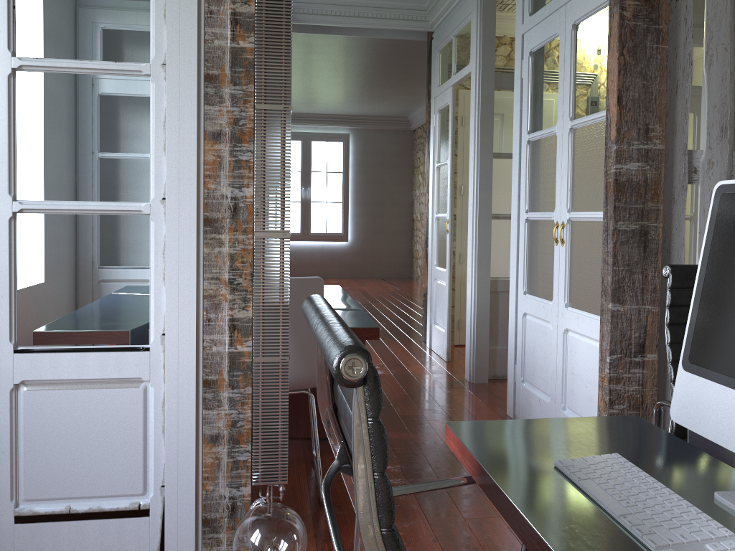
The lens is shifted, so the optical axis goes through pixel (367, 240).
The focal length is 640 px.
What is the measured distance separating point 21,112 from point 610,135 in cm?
187

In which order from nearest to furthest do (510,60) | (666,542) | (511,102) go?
(666,542) → (511,102) → (510,60)

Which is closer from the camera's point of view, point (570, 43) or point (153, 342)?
point (153, 342)

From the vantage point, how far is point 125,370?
6.52 ft

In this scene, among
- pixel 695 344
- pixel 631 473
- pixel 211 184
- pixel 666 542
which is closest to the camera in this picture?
pixel 666 542

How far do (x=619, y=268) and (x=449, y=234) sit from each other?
2929 millimetres

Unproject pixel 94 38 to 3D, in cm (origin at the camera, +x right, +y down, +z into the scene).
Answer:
(-84, -62, 195)

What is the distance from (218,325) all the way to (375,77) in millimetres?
6925

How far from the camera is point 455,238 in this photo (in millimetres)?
5684

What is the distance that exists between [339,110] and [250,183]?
9.38m

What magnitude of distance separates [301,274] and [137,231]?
384 inches

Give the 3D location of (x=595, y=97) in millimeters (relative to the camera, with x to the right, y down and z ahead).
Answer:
(1001, -627, 2791)

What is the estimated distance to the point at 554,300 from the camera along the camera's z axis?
3.14 m

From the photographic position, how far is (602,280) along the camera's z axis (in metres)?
2.15

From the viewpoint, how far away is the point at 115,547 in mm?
2004

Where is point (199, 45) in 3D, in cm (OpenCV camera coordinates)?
(-52, -61, 199)

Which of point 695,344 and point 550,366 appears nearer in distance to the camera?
point 695,344

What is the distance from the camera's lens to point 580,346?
2.90 m

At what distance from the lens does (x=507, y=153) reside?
4508mm

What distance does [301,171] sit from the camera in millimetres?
11526

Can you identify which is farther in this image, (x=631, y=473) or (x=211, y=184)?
(x=211, y=184)

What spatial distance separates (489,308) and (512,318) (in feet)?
2.92

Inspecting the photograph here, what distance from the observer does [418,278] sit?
11.4 m
